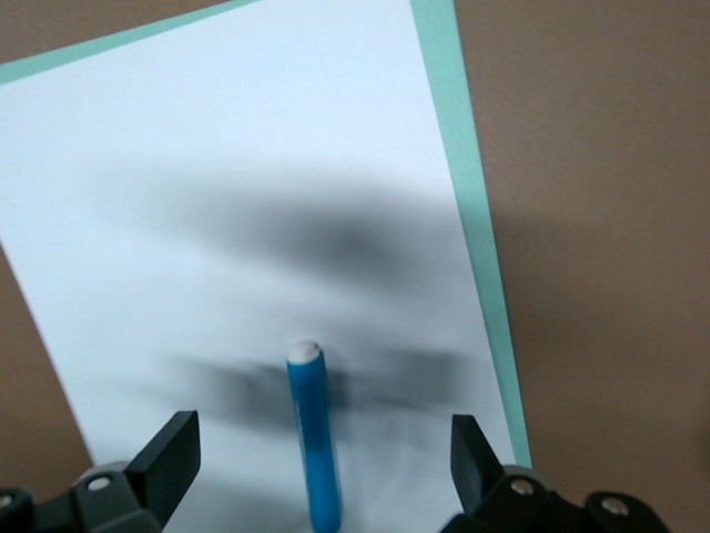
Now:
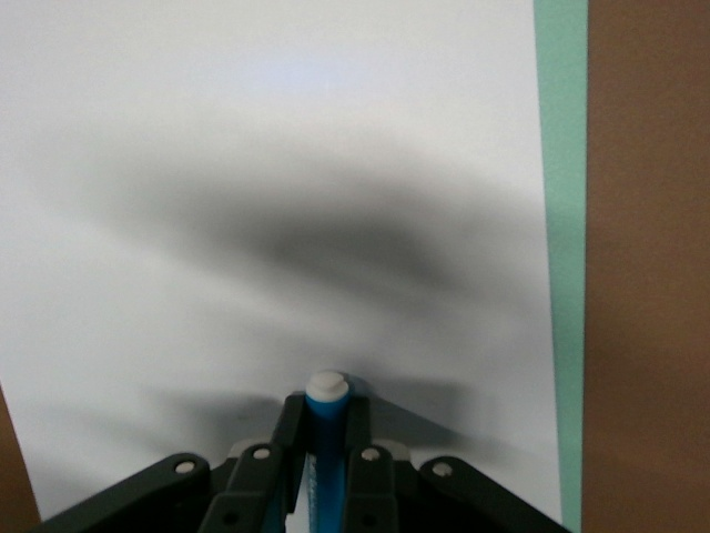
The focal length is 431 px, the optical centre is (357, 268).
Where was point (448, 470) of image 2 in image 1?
on the gripper
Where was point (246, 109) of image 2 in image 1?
[220, 148]
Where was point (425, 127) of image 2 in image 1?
[354, 144]
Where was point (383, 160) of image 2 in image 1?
[326, 173]
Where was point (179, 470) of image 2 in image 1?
on the gripper
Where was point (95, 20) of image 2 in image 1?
[102, 99]
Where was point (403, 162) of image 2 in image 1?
[342, 172]
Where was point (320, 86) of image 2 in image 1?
[271, 124]
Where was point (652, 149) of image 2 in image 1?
[529, 137]
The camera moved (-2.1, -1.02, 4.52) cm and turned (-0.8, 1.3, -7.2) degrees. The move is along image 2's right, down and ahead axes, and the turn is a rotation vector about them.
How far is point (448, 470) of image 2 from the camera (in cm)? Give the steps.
In image 1: it moves with the camera, so can't triangulate
Depth by eye ≈ 10.8 cm
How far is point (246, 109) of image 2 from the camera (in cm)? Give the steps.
In image 1: (220, 148)
Lens distortion: small
Without the rotation = (220, 148) rotated by (0.8, -1.3, 7.2) degrees = (225, 124)
Disparity in x = 225 − 246 = -21 px
Pixels from centre = 225 − 357 = -132 px
Depth = (focal length × move right − pixels from centre × move ahead) / disparity = (431 × (-2.1) − (-132) × 4.52) / (-21) = (-905.1 − (-596.64)) / (-21) = -308.46 / (-21) = 14.7 cm
